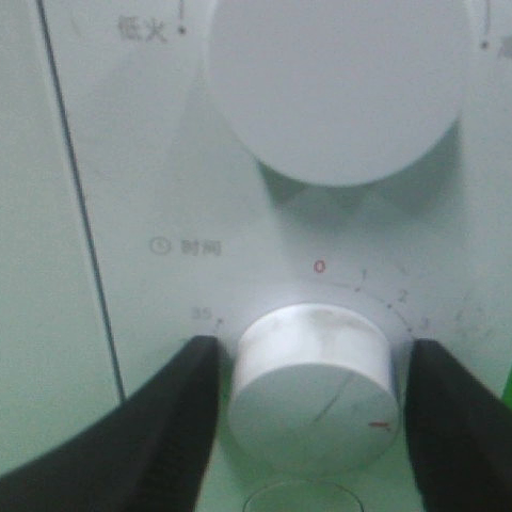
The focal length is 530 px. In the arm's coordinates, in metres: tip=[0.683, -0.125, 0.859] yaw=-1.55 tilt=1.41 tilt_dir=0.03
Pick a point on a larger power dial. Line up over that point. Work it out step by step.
Larger power dial: pixel (338, 86)
Spot straight below the gripper: (318, 375)
Error right in the picture ≈ 0.002 m
Error up in the picture ≈ -0.015 m, after correcting for the viewing angle (in raw pixels, the point is above the landing spot)
Picture right, in the arm's axes = (cos(yaw), sin(yaw)) = (cos(-1.55), sin(-1.55)) = (0.021, -1.000)
Picture up, in the arm's axes = (-sin(yaw), cos(yaw)) = (1.000, 0.021)
Move = error right × picture right + error up × picture up = 0.002 × (0.021, -1.000) + (-0.015) × (1.000, 0.021) = (-0.015, -0.002) m
New position = tip + move = (0.683, -0.125) + (-0.015, -0.002) = (0.668, -0.127) m
Length of the move = √((-0.015)² + (-0.002)²) = 0.015 m
Lined up before the move (within 0.02 m)? 0.015 < 0.02, so yes
